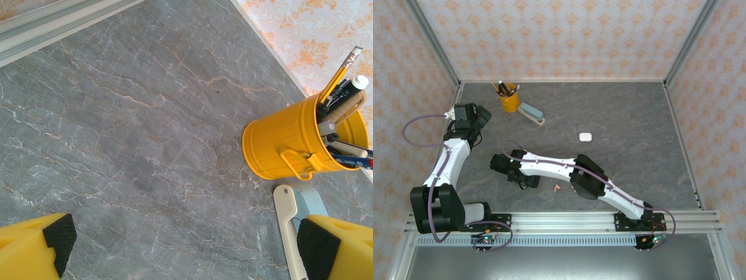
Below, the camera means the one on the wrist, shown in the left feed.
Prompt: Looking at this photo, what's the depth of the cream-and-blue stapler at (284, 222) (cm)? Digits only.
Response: 31.2

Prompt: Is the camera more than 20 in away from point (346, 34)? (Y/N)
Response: N

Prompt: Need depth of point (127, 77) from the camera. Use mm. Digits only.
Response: 279

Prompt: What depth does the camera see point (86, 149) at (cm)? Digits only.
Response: 23.9

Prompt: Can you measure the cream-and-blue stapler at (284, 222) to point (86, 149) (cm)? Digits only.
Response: 27.2

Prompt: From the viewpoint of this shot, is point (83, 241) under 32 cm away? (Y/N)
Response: Y

